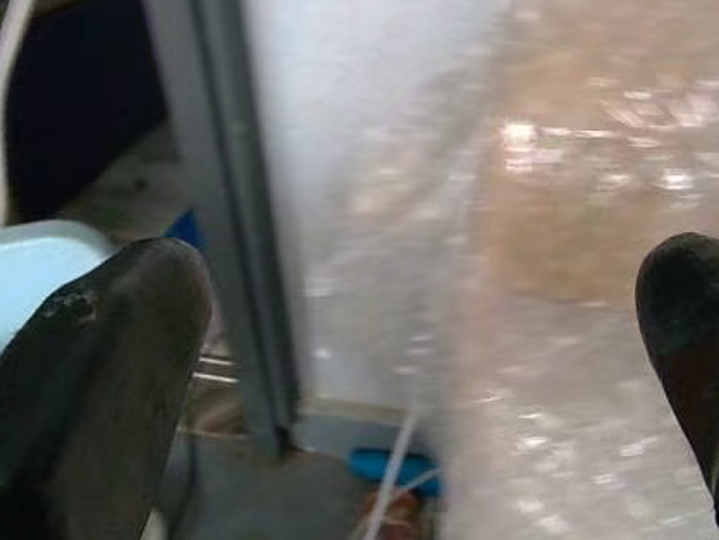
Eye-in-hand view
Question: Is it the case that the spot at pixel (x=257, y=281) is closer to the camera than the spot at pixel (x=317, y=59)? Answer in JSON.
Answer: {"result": false}

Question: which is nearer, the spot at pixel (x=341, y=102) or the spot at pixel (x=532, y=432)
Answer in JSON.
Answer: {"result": "spot at pixel (x=532, y=432)"}

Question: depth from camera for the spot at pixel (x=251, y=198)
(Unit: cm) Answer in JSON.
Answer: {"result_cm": 83.4}

